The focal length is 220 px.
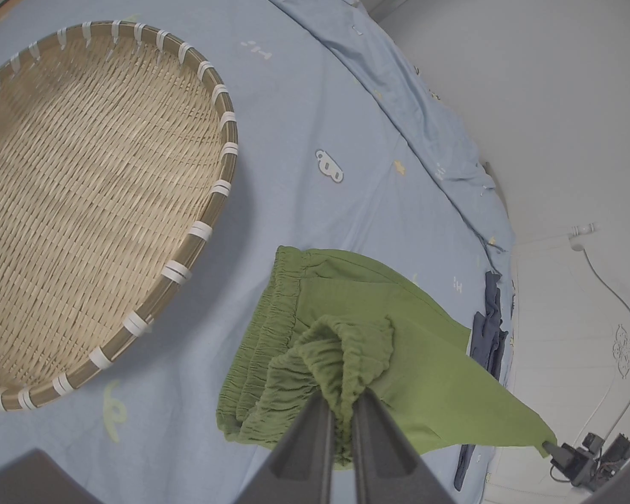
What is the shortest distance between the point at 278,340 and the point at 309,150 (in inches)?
9.25

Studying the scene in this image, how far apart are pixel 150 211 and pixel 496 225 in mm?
929

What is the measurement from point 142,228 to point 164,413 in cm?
15.0

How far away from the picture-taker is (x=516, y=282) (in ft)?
2.994

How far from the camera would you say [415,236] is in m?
0.387

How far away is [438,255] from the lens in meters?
0.431

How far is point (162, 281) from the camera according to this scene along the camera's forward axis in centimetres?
10.0

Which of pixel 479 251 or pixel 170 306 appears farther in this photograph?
pixel 479 251

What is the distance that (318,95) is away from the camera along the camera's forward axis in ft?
1.061

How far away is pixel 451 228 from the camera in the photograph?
1.660ft

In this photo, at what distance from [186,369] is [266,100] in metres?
0.314

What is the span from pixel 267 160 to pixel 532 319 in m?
1.277

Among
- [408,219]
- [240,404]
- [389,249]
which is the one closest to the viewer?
[240,404]

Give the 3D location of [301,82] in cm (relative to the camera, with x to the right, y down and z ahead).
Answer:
(-2.7, -27.0, 30.9)

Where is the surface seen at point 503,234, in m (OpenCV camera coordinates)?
(0.713, -0.086, 0.669)

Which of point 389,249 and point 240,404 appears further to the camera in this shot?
point 389,249

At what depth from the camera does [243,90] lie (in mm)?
246

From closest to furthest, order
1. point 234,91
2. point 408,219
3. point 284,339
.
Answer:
point 284,339
point 234,91
point 408,219

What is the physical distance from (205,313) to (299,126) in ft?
0.840

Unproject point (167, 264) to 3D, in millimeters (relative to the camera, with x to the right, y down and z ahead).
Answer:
(-76, 5, 104)

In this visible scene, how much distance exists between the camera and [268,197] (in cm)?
23.5

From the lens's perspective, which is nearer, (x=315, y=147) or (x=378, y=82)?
(x=315, y=147)

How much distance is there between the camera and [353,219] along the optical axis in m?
0.300
